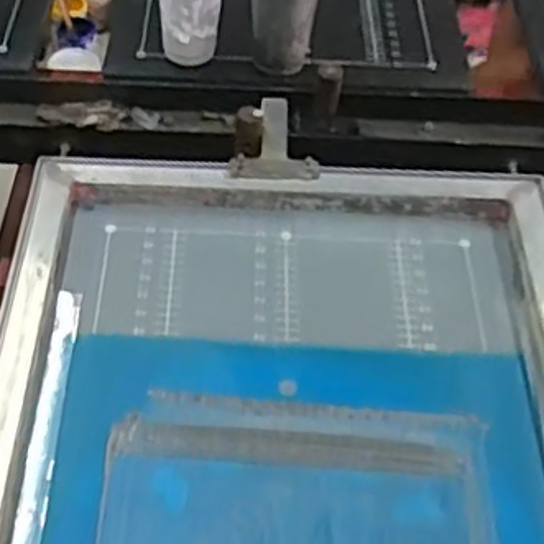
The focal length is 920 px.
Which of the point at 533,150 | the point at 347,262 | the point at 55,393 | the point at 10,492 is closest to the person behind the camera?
the point at 10,492

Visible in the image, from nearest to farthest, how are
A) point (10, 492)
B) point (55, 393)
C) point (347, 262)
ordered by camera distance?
point (10, 492)
point (55, 393)
point (347, 262)

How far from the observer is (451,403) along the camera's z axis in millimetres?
726

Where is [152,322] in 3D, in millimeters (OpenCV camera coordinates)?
(-101, 43, 765)

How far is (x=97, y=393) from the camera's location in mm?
705

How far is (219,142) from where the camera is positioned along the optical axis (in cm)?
88.9

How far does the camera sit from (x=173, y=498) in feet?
2.110

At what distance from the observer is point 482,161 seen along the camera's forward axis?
914mm

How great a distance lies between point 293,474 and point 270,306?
16.6 cm

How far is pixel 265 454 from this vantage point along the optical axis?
678 mm

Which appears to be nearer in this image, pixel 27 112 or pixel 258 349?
pixel 258 349

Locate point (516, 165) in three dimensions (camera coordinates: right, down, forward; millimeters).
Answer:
(234, -102, 921)

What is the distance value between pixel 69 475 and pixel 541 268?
43.8 centimetres

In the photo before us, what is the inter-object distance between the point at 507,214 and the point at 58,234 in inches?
16.10

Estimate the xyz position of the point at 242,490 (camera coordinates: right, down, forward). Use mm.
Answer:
(-21, 157, 655)

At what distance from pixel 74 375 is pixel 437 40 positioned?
0.618 m

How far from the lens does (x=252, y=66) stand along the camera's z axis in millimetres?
1026

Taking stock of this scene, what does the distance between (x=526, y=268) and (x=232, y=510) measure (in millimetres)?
347

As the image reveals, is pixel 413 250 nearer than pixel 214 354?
No

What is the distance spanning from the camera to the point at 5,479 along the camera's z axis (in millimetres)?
622

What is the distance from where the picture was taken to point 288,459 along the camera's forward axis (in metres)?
0.678

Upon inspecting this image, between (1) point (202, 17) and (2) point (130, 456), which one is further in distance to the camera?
(1) point (202, 17)

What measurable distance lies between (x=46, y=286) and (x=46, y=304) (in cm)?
1.8
